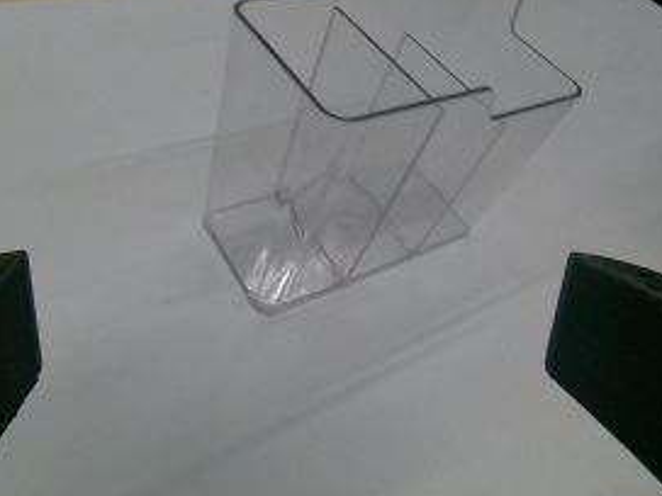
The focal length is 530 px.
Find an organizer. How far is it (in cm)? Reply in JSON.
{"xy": [434, 113], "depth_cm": 15.4}
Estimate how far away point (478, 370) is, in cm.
22.0
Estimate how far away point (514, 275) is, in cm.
25.7
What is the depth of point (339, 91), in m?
0.203
